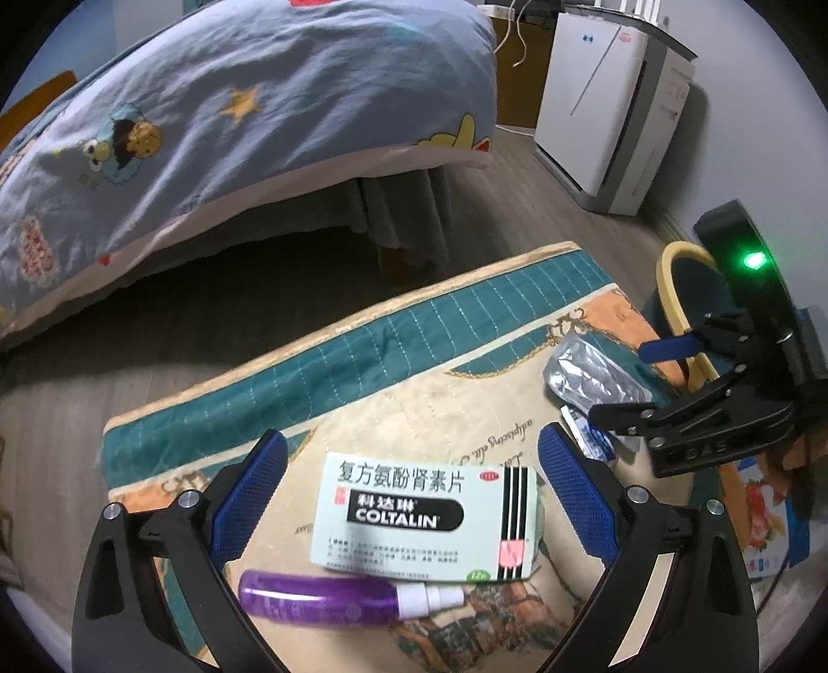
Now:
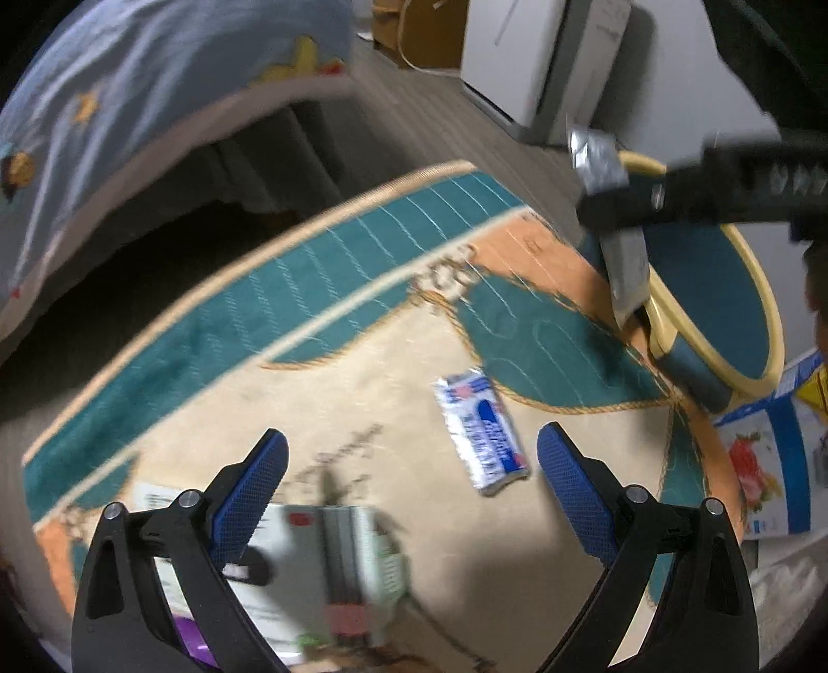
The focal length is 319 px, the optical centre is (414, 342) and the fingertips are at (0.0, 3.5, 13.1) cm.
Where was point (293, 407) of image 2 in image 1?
[471, 404]
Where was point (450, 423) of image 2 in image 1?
[573, 430]
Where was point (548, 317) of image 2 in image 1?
[628, 363]
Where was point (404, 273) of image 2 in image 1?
[543, 322]
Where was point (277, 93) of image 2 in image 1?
[436, 155]
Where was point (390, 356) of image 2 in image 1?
[538, 378]
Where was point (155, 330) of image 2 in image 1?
[338, 329]
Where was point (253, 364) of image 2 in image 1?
[439, 370]
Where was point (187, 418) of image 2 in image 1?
[376, 405]
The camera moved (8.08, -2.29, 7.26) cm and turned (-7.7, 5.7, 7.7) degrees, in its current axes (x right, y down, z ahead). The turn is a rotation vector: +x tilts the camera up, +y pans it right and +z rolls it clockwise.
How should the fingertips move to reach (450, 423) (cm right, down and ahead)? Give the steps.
Same point in image 1: (573, 430)
Lens distortion: too large to triangulate
Depth: about 13.7 cm
Right of the camera = (x - centre x) * depth / focal length = (450 - 414) * 13.7 / 319 = 1.5 cm
Down from the camera = (y - centre y) * depth / focal length = (423 - 342) * 13.7 / 319 = 3.5 cm
Offset = (right, down, depth) - fingertips = (1.5, 3.5, 13.7) - (0.0, 3.5, 13.1) = (1.5, 0.0, 0.6) cm
Would the fingertips close on that exact spot? maybe
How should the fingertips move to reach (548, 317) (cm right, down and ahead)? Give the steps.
Same point in image 1: (628, 363)
Lens distortion: too large to triangulate
Depth: about 17.1 cm
Right of the camera: about 7.6 cm
Down from the camera: about -1.4 cm
Offset = (right, down, depth) - fingertips = (7.6, -1.4, 17.1) - (0.0, 3.5, 13.1) = (7.6, -4.9, 4.0) cm
Would the fingertips close on that exact spot? no
